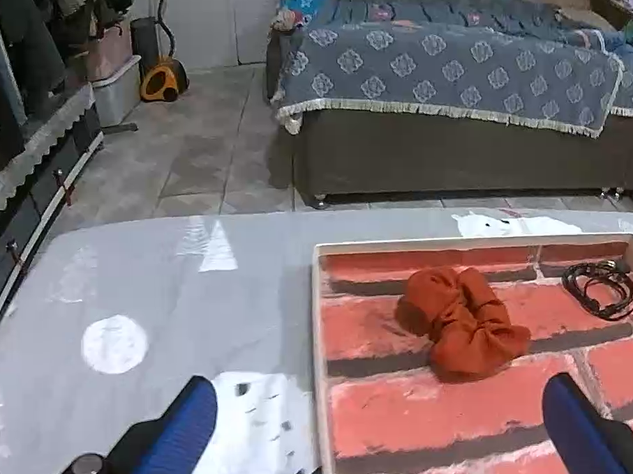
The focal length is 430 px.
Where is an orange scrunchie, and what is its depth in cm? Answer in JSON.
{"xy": [471, 330], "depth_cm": 30.8}
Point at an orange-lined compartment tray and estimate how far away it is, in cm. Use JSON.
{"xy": [420, 456], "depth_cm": 25.8}
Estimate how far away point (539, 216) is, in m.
0.47
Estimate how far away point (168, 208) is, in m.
1.69
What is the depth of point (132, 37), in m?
2.35
